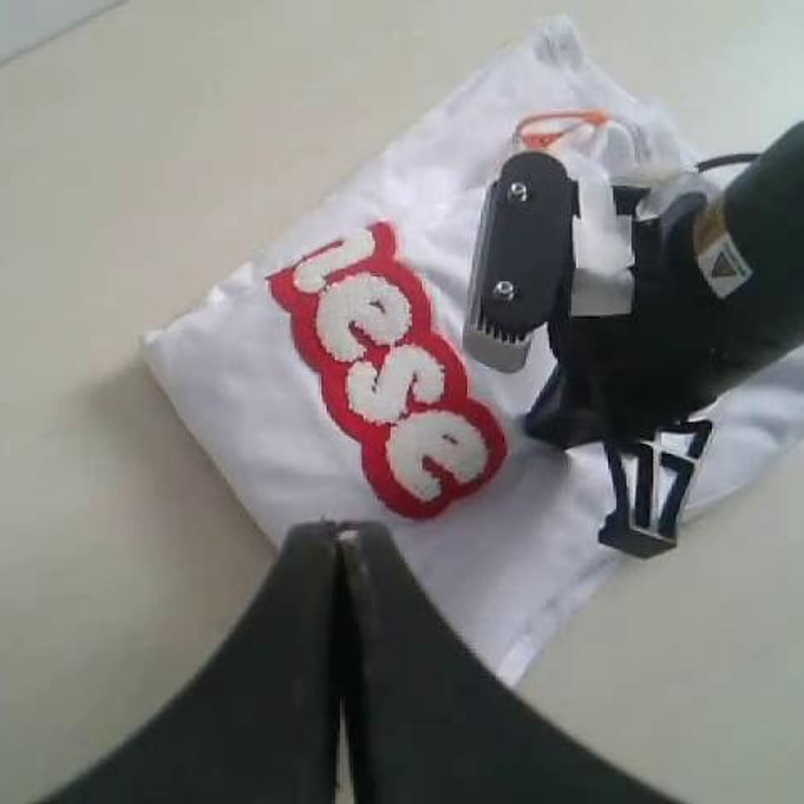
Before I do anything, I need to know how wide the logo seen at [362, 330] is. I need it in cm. roughly 6.8 centimetres
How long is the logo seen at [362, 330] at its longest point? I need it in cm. roughly 14.1 centimetres
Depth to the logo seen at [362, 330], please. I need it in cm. roughly 39.9 centimetres
